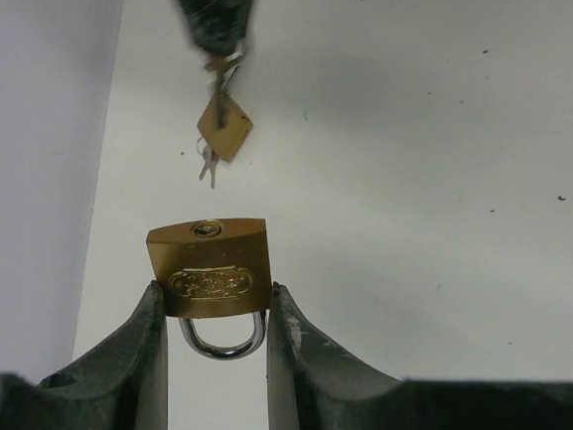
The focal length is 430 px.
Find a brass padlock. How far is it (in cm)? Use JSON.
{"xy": [208, 253], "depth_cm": 12.9}
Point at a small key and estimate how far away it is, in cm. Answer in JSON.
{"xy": [211, 159], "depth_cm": 49.6}
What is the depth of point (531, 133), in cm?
27.1
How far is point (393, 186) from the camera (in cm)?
33.9
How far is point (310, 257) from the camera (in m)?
0.400
